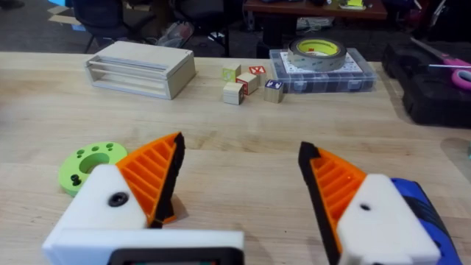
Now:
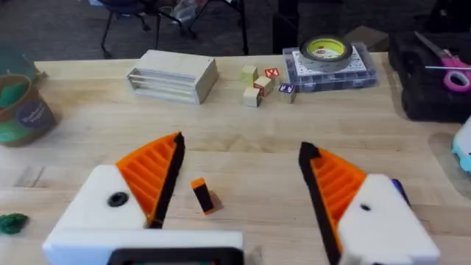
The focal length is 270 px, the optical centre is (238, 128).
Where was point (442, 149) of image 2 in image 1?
[459, 155]
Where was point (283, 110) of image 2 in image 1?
[269, 108]
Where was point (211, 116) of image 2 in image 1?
[183, 112]
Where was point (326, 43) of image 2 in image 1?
[317, 44]
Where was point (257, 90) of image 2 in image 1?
[239, 85]
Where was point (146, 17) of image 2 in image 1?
hidden
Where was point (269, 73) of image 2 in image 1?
[254, 70]
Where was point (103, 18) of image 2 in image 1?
[83, 44]
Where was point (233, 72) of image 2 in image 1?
[213, 72]
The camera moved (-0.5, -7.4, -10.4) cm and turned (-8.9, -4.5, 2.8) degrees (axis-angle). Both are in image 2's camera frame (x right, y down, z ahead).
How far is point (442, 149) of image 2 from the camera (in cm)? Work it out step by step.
Same point in image 1: (459, 155)
Lens distortion: small
Without the rotation = (459, 155) rotated by (8.9, 4.5, -2.8) degrees = (497, 101)
Shift in x = 497 − 442 = 55 px
Pixels from centre = 497 − 238 = 259 px
Depth = (focal length × move right − pixels from centre × move ahead) / shift = (270 × (-0.5) − 259 × (-10.4)) / 55 = (-135 − (-2693.6)) / 55 = 2558.6 / 55 = 46.5 cm
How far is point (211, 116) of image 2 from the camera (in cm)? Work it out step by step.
Same point in image 1: (183, 112)
Lens distortion: small
Without the rotation = (183, 112) rotated by (8.9, 4.5, -2.8) degrees = (202, 72)
Shift in y = 72 − 116 = -44 px
Pixels from centre = 72 − 128 = -56 px
Depth = (focal length × move down − pixels from centre × move ahead) / shift = (270 × (-7.4) − (-56) × (-10.4)) / (-44) = (-1998 − 582.4) / (-44) = -2580.4 / (-44) = 58.6 cm
